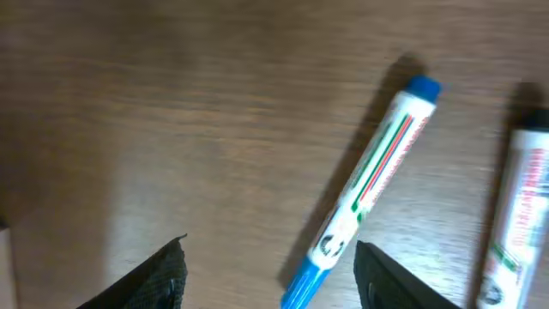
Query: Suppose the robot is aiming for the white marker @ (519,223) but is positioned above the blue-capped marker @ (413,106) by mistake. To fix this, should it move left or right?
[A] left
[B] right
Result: B
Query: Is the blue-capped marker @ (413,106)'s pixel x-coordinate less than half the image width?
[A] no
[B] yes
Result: A
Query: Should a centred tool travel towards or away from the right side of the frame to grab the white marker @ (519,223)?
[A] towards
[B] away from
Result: A
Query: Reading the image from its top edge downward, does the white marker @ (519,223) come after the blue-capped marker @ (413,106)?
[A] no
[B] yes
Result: B
